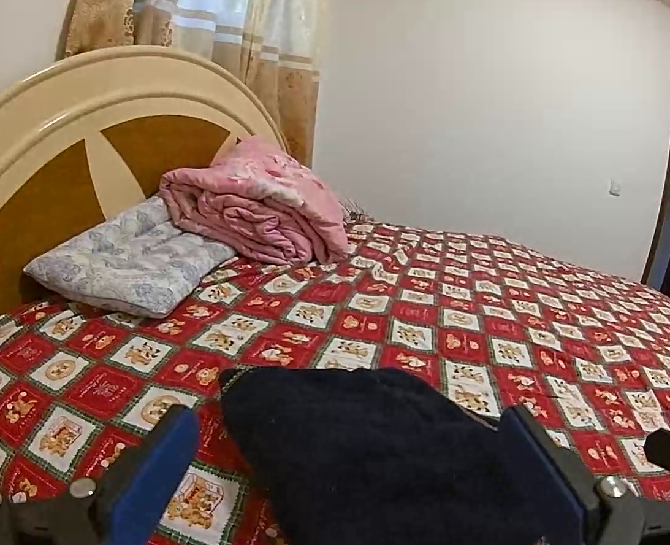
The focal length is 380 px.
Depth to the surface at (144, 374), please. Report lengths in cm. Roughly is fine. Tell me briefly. About 45 centimetres.
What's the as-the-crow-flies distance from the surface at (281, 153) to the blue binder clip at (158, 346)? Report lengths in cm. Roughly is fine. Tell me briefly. I don't see the blue binder clip anywhere in the frame.
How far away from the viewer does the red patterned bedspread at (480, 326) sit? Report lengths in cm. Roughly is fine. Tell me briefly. It's about 72 centimetres away.
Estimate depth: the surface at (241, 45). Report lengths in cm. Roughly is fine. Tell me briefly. I'd say 116 centimetres.
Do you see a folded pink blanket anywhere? Yes
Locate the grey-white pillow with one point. (130, 264)
